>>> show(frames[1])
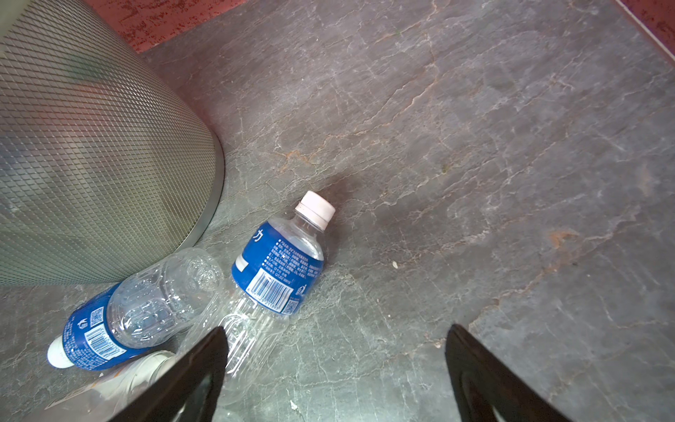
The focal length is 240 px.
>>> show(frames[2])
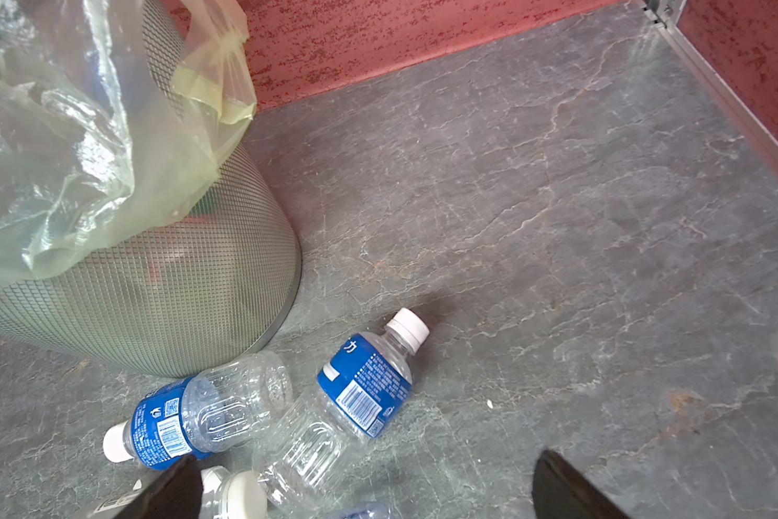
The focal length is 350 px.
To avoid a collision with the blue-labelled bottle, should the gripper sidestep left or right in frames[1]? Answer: Right.
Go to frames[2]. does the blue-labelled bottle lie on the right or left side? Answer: Left.
